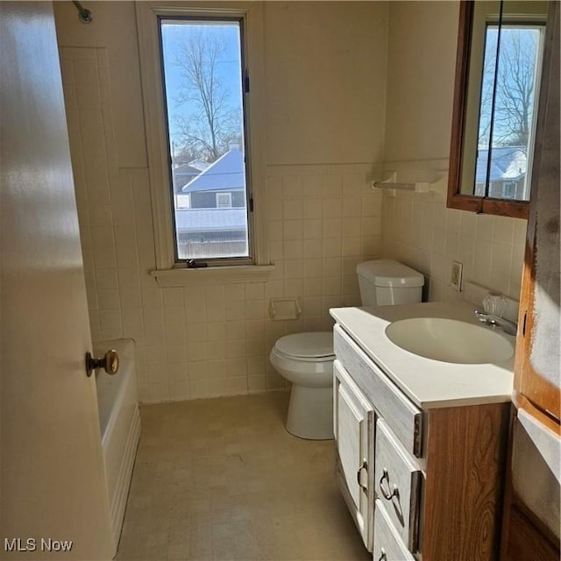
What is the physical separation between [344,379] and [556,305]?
907 mm

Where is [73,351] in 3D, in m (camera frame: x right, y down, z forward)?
(-0.44, 0.15, 0.98)

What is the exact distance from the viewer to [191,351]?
108 inches

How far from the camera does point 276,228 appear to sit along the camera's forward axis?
2664 millimetres

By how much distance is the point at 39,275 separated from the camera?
0.77 m

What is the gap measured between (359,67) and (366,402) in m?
1.94

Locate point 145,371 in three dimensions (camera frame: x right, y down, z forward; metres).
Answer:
(-0.80, 0.54, 2.72)

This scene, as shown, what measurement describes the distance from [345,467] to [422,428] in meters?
0.69

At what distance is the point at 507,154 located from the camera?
1.49m

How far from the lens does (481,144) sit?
1627 millimetres

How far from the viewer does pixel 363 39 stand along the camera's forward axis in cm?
251

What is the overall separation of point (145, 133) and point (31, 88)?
1.74 metres

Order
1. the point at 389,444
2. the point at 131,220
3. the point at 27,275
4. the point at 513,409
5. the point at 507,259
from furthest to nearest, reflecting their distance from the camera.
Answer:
the point at 131,220
the point at 507,259
the point at 389,444
the point at 513,409
the point at 27,275

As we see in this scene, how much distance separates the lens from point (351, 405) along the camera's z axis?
154cm

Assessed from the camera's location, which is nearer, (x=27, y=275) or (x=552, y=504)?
(x=27, y=275)

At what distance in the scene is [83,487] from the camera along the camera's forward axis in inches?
39.2

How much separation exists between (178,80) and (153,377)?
5.52 ft

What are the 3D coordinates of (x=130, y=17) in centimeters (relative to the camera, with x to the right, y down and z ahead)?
(-76, -132, 231)

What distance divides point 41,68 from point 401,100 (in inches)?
77.8

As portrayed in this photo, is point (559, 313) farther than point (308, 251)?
No

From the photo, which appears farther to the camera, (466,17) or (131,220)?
(131,220)

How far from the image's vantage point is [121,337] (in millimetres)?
2645

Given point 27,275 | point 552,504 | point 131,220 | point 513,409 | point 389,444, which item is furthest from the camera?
point 131,220
